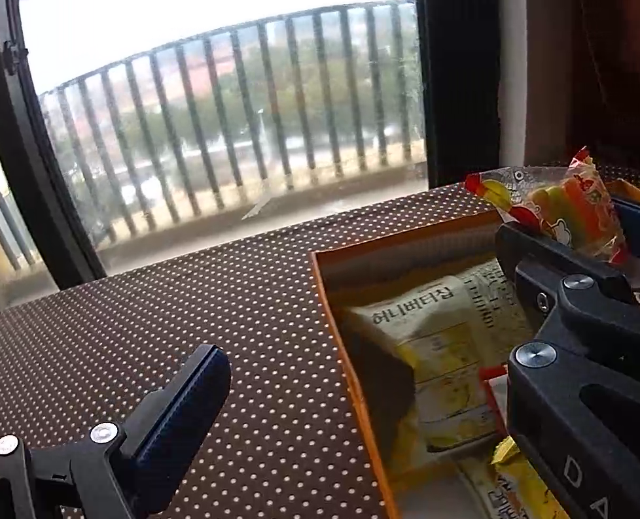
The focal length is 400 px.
The distance from the camera to pixel [584, 468] is 0.045 meters.
The distance from the camera to pixel [106, 112] is 0.569 meters.
The distance from the camera to pixel [313, 199] is 0.744 meters.
The distance from the camera to pixel [405, 180] is 0.740 meters.
The distance from the camera to pixel [355, 146] is 0.696 meters.
